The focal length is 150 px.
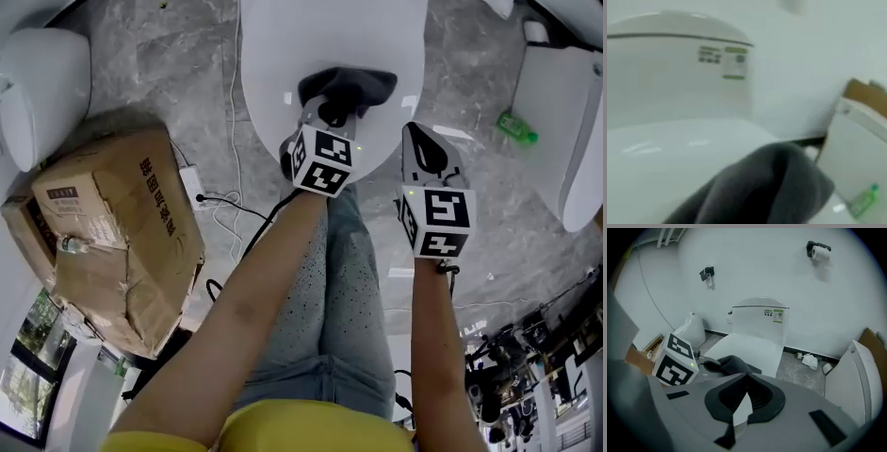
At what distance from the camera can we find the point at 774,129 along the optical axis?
930 millimetres

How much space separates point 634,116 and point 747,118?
0.25 meters

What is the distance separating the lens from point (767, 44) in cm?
69.1

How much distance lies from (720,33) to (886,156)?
794 millimetres

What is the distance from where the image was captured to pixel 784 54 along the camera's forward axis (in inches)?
29.40

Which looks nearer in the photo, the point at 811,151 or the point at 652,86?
the point at 652,86

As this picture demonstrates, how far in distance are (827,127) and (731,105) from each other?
3.692 ft

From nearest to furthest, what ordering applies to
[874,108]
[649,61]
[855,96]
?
[649,61]
[874,108]
[855,96]

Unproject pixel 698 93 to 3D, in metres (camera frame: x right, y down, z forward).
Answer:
(-0.105, -0.042, 0.339)

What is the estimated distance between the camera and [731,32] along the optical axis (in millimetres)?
333

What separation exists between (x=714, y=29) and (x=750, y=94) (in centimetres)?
16.5

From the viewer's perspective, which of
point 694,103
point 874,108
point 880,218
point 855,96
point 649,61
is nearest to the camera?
point 649,61

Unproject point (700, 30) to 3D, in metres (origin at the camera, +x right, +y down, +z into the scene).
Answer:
(-0.095, -0.169, 0.309)

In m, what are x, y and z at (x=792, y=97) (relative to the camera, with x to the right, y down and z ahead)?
(0.265, -0.090, 0.891)

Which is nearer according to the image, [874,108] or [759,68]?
[759,68]

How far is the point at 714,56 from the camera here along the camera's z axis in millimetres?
334

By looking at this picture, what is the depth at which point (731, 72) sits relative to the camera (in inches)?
13.98

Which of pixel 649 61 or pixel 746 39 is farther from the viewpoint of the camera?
pixel 746 39

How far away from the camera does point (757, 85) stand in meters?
0.75

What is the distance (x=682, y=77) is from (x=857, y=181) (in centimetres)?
89.4

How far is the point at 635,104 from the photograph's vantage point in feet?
0.91

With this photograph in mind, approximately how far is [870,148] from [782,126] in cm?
52.9

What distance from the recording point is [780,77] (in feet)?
2.61
